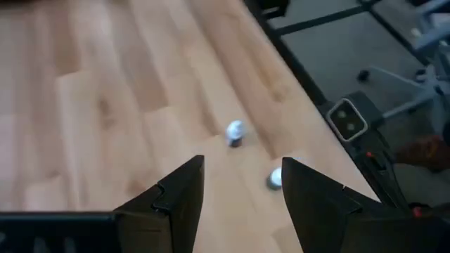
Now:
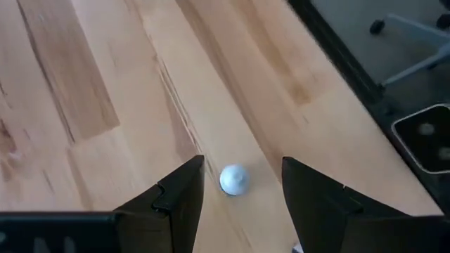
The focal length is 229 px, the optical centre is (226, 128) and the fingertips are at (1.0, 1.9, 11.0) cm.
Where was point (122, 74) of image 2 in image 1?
[172, 77]
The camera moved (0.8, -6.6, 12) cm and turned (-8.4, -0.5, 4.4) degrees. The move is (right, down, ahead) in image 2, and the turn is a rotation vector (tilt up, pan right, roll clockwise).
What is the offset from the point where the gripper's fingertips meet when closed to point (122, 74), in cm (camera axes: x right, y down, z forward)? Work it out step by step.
Match in image 1: (172, 77)
Lens distortion: small
Corrected for the turn = (172, 77) rotated by (8.4, 0.5, -4.4) degrees = (167, 45)
Parallax in x = 167 − 122 = 45 px
Pixels from centre = 167 − 226 = -59 px
Depth = (focal length × move right − pixels from centre × move ahead) / parallax = (229 × 0.8 − (-59) × 12) / 45 = (183.2 − (-708)) / 45 = 891.2 / 45 = 19.8 cm
Right of the camera ≈ -9.1 cm
Down from the camera ≈ -4.8 cm
From the fingertips = (right, down, depth) − fingertips = (-9.1, -4.8, 19.8) − (1.0, 1.9, 11.0) = (-10.1, -6.7, 8.8) cm
Would closing now pinch that exact spot? no
